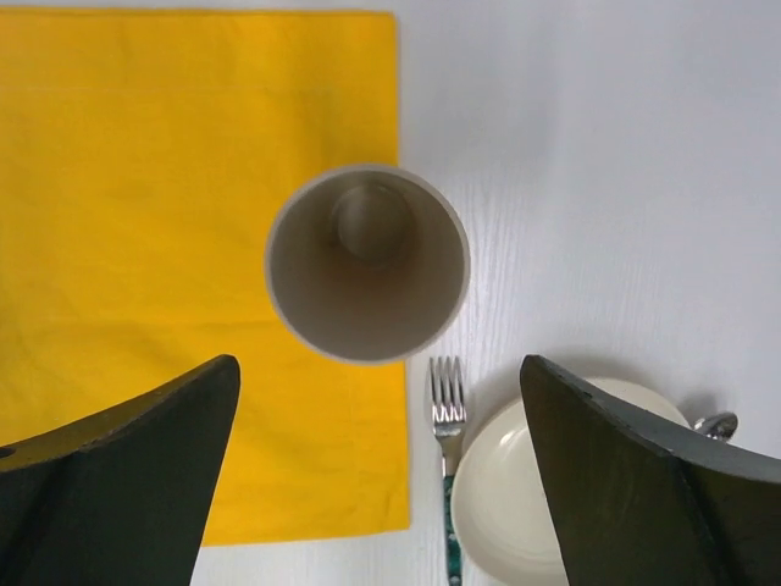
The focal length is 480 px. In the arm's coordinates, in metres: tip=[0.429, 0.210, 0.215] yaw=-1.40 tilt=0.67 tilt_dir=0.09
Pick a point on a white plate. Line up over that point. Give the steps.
White plate: pixel (503, 524)
Spot straight below the gripper: (365, 277)
Gap right in the picture ≈ 0.117 m
Gap up in the picture ≈ -0.220 m
Picture right, in the arm's axes = (cos(yaw), sin(yaw)) = (cos(-1.40), sin(-1.40)) = (0.170, -0.985)
Picture up, in the arm's axes = (-sin(yaw), cos(yaw)) = (0.985, 0.170)
Move = gap right × picture right + gap up × picture up = 0.117 × (0.170, -0.985) + (-0.220) × (0.985, 0.170) = (-0.197, -0.153) m
New position = tip + move = (0.429, 0.210) + (-0.197, -0.153) = (0.232, 0.057) m
Length of the move = √((-0.197)² + (-0.153)²) = 0.249 m
Lined up already (within 0.02 m)? 0.249 ≥ 0.02, so no
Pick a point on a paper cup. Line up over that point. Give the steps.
Paper cup: pixel (367, 249)
Spot straight below the gripper: (365, 277)
Gap right in the picture ≈ 0.003 m
Gap up in the picture ≈ 0.015 m
Picture right, in the arm's axes = (cos(yaw), sin(yaw)) = (cos(-1.40), sin(-1.40)) = (0.170, -0.985)
Picture up, in the arm's axes = (-sin(yaw), cos(yaw)) = (0.985, 0.170)
Move = gap right × picture right + gap up × picture up = 0.003 × (0.170, -0.985) + 0.015 × (0.985, 0.170) = (0.015, 0.000) m
New position = tip + move = (0.429, 0.210) + (0.015, 0.000) = (0.444, 0.210) m
Length of the move = √(0.015² + 0.000²) = 0.015 m
Lined up already (within 0.02 m)? 0.015 < 0.02, so yes
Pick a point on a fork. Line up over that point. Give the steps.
Fork: pixel (448, 408)
Spot straight below the gripper: (365, 277)
Gap right in the picture ≈ 0.064 m
Gap up in the picture ≈ -0.109 m
Picture right, in the arm's axes = (cos(yaw), sin(yaw)) = (cos(-1.40), sin(-1.40)) = (0.170, -0.985)
Picture up, in the arm's axes = (-sin(yaw), cos(yaw)) = (0.985, 0.170)
Move = gap right × picture right + gap up × picture up = 0.064 × (0.170, -0.985) + (-0.109) × (0.985, 0.170) = (-0.096, -0.082) m
New position = tip + move = (0.429, 0.210) + (-0.096, -0.082) = (0.333, 0.128) m
Length of the move = √((-0.096)² + (-0.082)²) = 0.126 m
Lined up already (within 0.02 m)? 0.126 ≥ 0.02, so no
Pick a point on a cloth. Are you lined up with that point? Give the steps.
Cloth: pixel (161, 131)
Spot straight below the gripper: (365, 277)
Gap right in the picture ≈ -0.127 m
Gap up in the picture ≈ 0.091 m
Picture right, in the arm's axes = (cos(yaw), sin(yaw)) = (cos(-1.40), sin(-1.40)) = (0.170, -0.985)
Picture up, in the arm's axes = (-sin(yaw), cos(yaw)) = (0.985, 0.170)
Move = gap right × picture right + gap up × picture up = -0.127 × (0.170, -0.985) + 0.091 × (0.985, 0.170) = (0.068, 0.141) m
New position = tip + move = (0.429, 0.210) + (0.068, 0.141) = (0.497, 0.351) m
Length of the move = √(0.068² + 0.141²) = 0.157 m
Lined up (within 0.02 m)? 0.157 ≥ 0.02, so no
